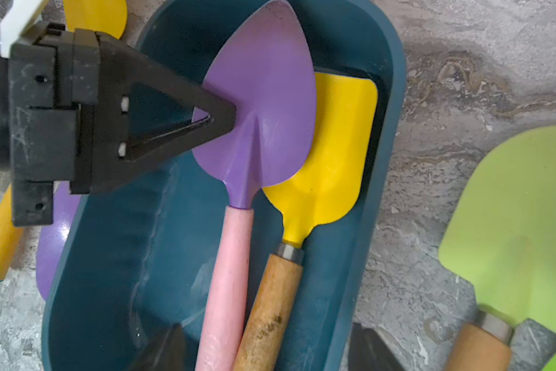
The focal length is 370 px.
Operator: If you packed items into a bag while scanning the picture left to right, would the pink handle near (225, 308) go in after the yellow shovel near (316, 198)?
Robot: No.
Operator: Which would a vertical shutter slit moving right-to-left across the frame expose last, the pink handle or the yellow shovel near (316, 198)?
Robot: The pink handle.
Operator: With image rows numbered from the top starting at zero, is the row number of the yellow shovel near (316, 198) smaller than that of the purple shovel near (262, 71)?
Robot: No.
